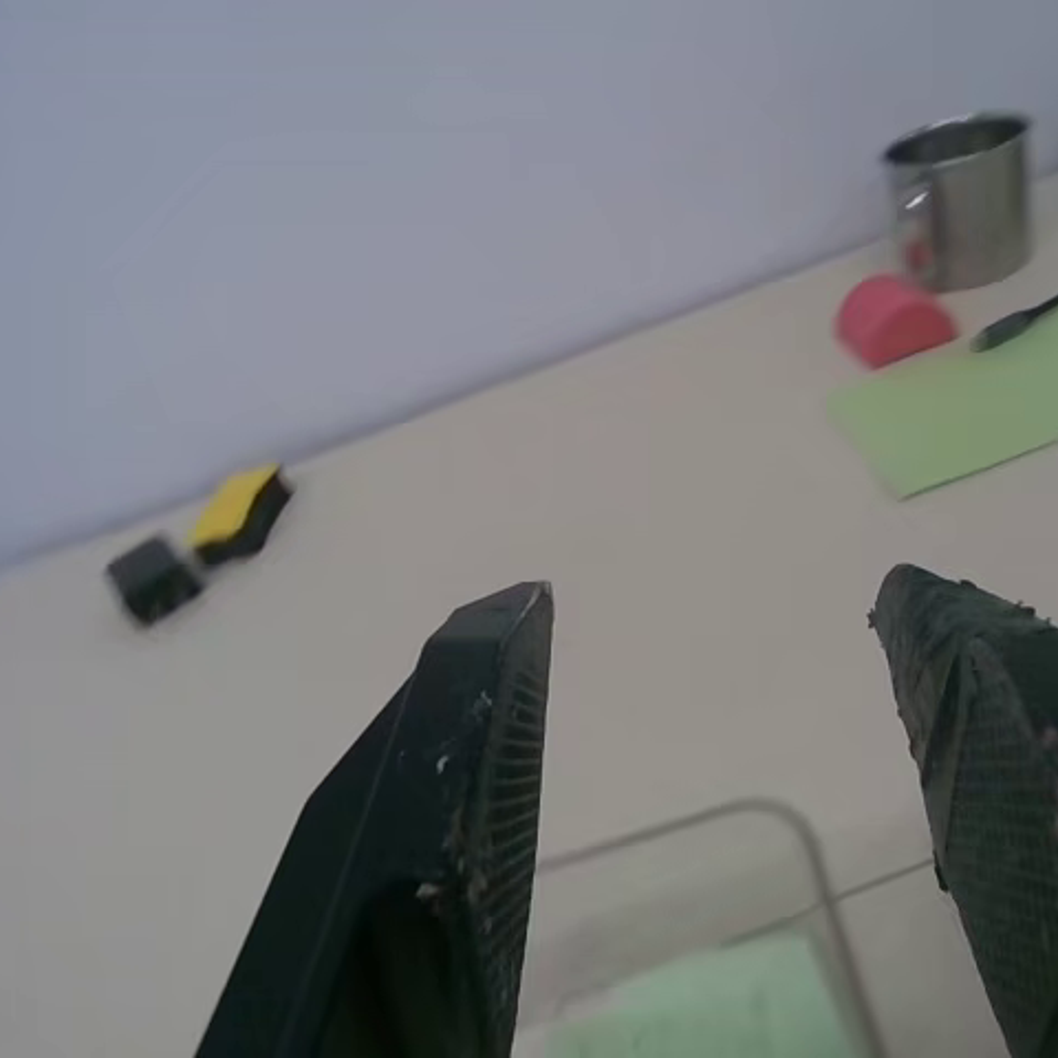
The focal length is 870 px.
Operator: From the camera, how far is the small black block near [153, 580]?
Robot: Maybe 48.5cm.
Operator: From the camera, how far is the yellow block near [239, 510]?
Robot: Maybe 53.3cm.
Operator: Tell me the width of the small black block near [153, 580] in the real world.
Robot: My estimate is 4.1cm.
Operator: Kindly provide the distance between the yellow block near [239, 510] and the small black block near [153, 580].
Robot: Around 6.8cm.
